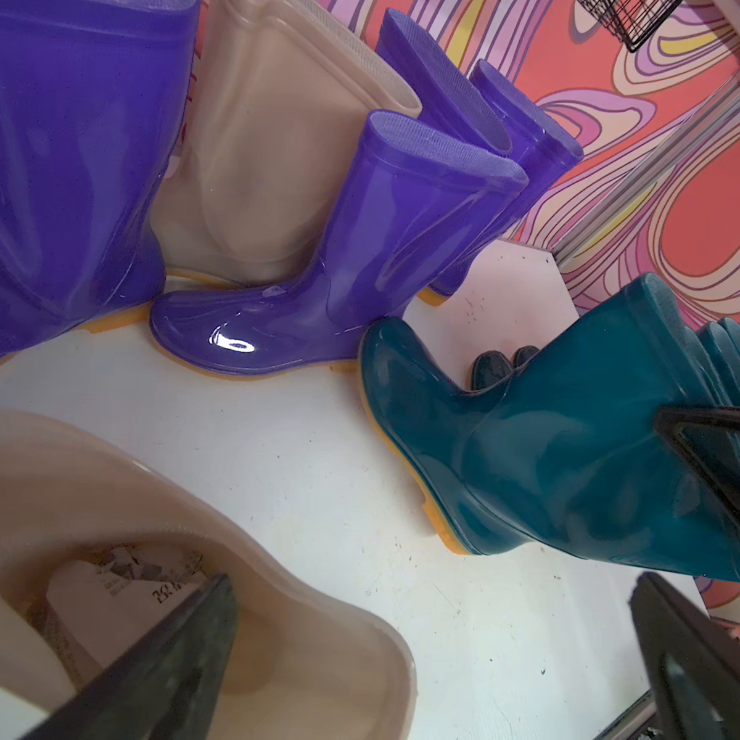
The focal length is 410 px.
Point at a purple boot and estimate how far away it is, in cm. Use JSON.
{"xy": [428, 189], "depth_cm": 30.6}
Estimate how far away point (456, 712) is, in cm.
39.6
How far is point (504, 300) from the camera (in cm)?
74.5
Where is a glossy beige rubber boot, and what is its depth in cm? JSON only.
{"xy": [293, 81], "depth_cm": 30.7}
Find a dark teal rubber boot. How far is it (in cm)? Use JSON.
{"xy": [539, 458], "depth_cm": 33.1}
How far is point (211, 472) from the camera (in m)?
0.374
